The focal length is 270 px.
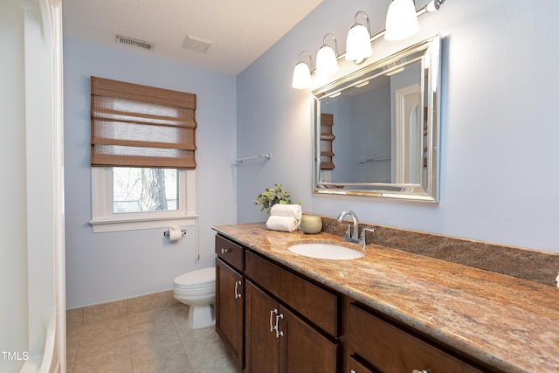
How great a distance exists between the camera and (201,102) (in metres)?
2.76

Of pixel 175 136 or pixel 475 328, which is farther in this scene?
pixel 175 136

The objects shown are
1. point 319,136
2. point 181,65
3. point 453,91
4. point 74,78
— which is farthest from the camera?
point 181,65

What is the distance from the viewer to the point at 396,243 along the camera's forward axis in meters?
1.26

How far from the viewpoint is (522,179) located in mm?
885

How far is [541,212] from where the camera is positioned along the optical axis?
85 centimetres

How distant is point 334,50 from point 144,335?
8.10 ft

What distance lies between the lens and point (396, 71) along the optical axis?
1.28m

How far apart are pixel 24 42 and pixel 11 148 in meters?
0.36

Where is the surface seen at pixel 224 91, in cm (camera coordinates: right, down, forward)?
(-60, -103, 289)

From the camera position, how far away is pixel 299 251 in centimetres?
143

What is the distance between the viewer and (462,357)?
56 cm

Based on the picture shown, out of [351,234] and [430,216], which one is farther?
[351,234]

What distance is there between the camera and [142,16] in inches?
74.7

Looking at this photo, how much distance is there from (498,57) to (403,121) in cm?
40

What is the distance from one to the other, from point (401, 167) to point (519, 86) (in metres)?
0.50

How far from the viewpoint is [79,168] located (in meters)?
2.25

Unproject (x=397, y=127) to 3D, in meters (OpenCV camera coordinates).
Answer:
(0.57, -0.29, 1.29)

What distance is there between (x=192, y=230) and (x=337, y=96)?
1934 millimetres

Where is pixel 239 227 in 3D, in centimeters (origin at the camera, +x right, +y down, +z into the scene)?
(-28, 29, 188)

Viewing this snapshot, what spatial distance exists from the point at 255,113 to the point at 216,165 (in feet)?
2.33

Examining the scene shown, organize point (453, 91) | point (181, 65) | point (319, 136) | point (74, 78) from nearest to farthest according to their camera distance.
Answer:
point (453, 91), point (319, 136), point (74, 78), point (181, 65)

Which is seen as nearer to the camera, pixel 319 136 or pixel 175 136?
pixel 319 136
